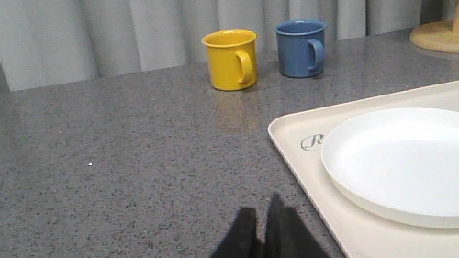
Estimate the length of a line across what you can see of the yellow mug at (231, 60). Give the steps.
Real size ≈ 6.5 cm
Opposite edges: (208, 60), (255, 60)
Size in the image = 255 − 208 = 47 px
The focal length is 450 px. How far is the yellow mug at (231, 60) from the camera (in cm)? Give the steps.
Distance = focal length × real size ÷ size in the image = 450 × 6.5 ÷ 47 = 62.2 cm
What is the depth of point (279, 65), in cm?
68.4
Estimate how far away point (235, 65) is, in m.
0.614
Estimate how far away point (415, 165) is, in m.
0.423
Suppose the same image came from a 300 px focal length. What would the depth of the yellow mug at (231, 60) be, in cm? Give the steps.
Distance = focal length × real size ÷ size in the image = 300 × 6.5 ÷ 47 = 41.5 cm
